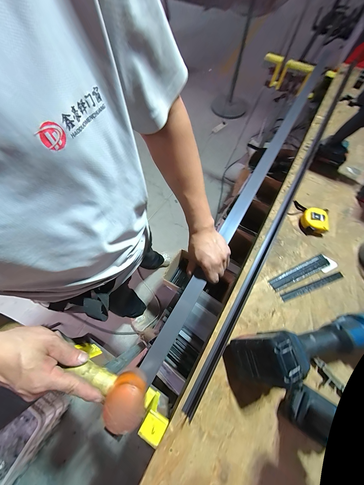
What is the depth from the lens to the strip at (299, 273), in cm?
46.3
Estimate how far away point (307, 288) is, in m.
0.45
